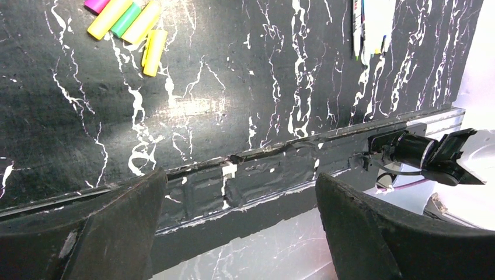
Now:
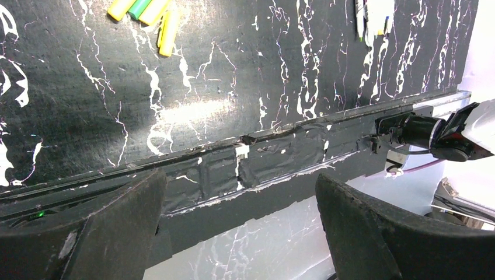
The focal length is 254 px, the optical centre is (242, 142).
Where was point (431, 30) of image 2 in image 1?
[429, 49]
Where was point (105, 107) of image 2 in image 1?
[84, 128]
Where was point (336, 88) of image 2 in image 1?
[329, 106]
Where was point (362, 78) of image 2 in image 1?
[357, 96]
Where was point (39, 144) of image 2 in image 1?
[10, 167]
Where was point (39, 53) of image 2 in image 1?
[11, 72]
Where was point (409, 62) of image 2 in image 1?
[405, 80]
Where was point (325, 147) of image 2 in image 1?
[315, 166]
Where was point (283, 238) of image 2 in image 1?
[269, 255]
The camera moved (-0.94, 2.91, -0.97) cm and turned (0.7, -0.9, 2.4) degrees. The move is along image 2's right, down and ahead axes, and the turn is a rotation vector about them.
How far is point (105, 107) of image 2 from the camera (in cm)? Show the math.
Same point in image 1: (84, 128)
Lens distortion: small
Without the rotation = (84, 128) rotated by (-0.7, 0.9, -2.4) degrees = (89, 138)
Parallax in y = 138 − 107 = 31 px
Pixels from centre = 138 − 142 = -4 px
Depth = (focal length × move down − pixels from centre × move ahead) ÷ parallax = (254 × 2.91 − (-4) × (-0.97)) ÷ 31 = (739.14 − 3.88) ÷ 31 = 735.26 ÷ 31 = 23.7 cm
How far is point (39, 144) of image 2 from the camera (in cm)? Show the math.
Same point in image 1: (10, 167)
Lens distortion: small
Without the rotation = (10, 167) rotated by (-0.7, 0.9, -2.4) degrees = (18, 179)
Parallax in y = 179 − 144 = 35 px
Pixels from centre = 179 − 142 = 37 px
Depth = (focal length × move down − pixels from centre × move ahead) ÷ parallax = (254 × 2.91 − 37 × (-0.97)) ÷ 35 = (739.14 − (-35.89)) ÷ 35 = 775.03 ÷ 35 = 22.1 cm
